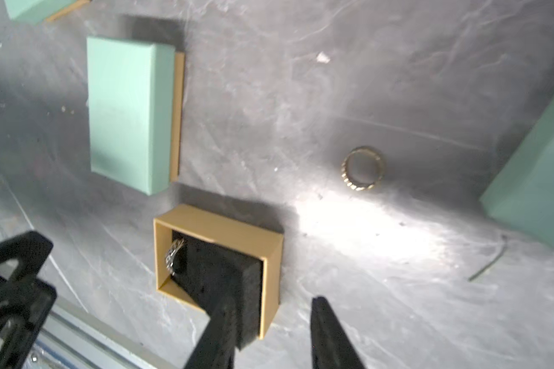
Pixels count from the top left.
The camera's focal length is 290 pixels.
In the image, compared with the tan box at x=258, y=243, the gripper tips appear lower.
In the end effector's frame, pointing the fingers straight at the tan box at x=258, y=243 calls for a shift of 4 millimeters to the left and 26 millimeters down.
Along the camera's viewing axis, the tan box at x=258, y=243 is 159 millimeters out.
